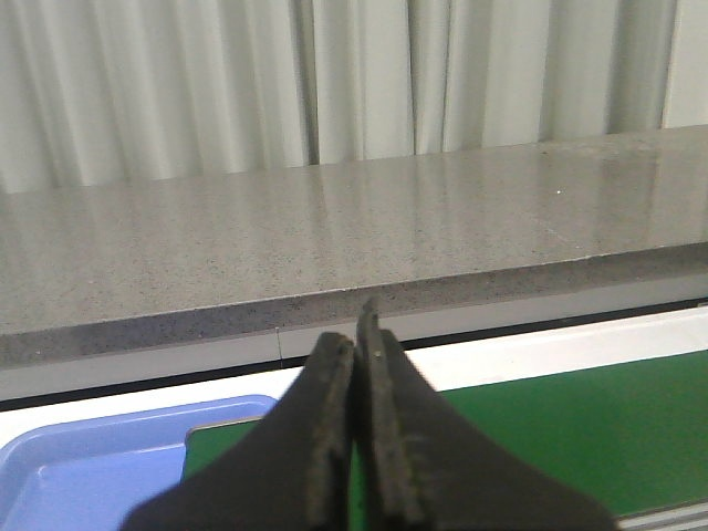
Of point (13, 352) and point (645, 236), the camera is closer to point (13, 352).
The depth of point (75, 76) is 103.3 cm.
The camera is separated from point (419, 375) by 9.5 cm.
